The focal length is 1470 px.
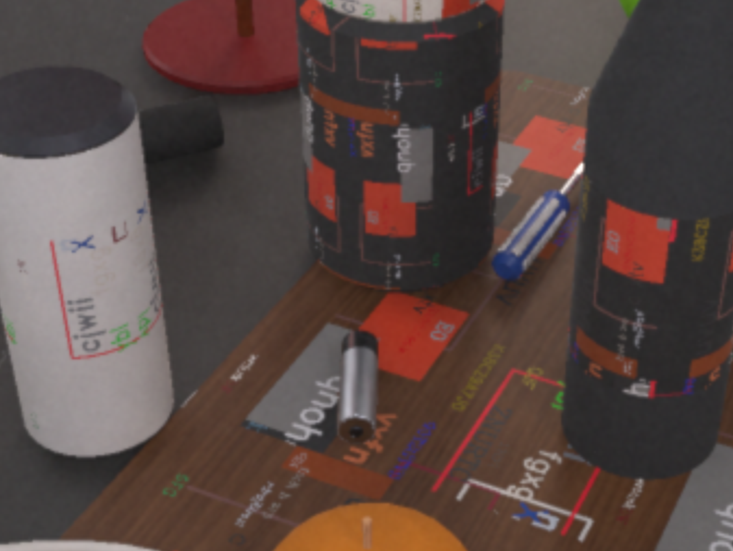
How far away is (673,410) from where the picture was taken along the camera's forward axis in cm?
50.5

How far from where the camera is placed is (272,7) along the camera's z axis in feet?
2.675

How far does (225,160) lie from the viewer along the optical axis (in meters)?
0.706

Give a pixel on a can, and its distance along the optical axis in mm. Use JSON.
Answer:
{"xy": [72, 255], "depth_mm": 485}

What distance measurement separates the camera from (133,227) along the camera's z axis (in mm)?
494

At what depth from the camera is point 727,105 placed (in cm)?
43.9

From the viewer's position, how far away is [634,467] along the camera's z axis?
523mm

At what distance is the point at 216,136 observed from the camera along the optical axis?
2.293ft

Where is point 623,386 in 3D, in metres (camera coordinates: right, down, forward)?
(0.089, 0.039, 0.503)

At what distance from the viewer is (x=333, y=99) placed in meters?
0.566
